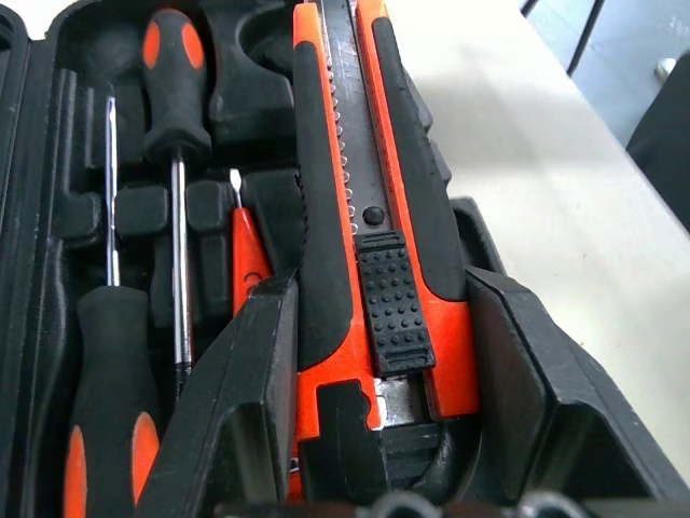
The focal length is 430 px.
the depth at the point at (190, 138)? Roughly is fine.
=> I'd say 15 centimeters.
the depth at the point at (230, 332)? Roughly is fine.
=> I'd say 7 centimeters.
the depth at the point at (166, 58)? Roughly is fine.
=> I'd say 17 centimeters.
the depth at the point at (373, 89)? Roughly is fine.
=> I'd say 12 centimeters.
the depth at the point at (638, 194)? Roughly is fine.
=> I'd say 19 centimeters.
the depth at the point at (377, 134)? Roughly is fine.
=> I'd say 12 centimeters.
